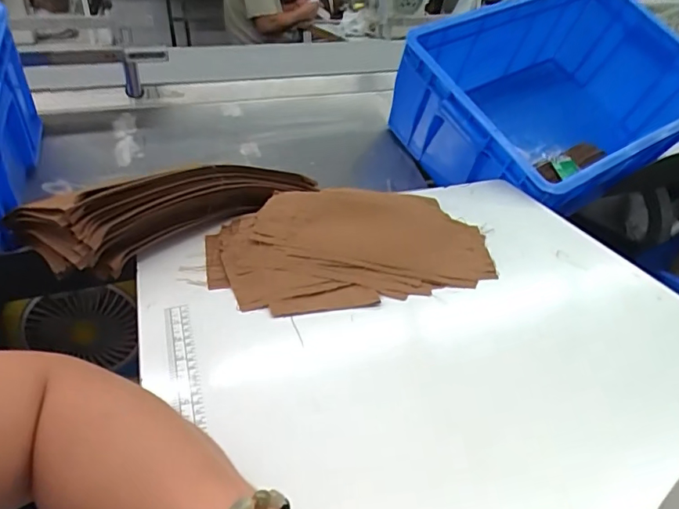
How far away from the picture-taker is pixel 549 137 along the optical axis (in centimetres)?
106.4

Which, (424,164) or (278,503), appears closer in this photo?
(278,503)

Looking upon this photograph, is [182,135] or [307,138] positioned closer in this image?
[182,135]

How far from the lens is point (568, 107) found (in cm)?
104.5

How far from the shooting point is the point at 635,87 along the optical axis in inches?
39.68

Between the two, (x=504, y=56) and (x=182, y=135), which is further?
(x=504, y=56)

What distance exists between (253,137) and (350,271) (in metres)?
0.428

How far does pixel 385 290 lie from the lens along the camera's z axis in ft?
1.688

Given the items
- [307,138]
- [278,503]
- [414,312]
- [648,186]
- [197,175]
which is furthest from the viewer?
[648,186]

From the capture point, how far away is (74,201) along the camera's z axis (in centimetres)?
48.6

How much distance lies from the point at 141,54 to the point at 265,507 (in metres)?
0.780

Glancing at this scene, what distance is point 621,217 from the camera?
126.6 centimetres

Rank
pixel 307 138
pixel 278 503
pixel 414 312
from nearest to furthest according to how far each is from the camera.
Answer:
1. pixel 278 503
2. pixel 414 312
3. pixel 307 138

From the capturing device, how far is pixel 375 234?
56.8cm

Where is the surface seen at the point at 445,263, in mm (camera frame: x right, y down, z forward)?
(116, 10, 547)

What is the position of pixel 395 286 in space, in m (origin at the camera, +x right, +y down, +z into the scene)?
(0.059, 0.033, 0.521)

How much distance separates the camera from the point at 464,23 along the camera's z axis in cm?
87.1

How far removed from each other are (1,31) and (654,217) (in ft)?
4.158

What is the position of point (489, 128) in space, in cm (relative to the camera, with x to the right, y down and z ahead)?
(21.3, -18.0, 71.3)

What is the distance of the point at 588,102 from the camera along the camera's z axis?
1.077 m

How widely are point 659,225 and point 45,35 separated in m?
1.686

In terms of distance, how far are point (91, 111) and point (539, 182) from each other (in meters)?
0.728

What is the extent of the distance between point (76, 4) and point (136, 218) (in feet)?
3.601
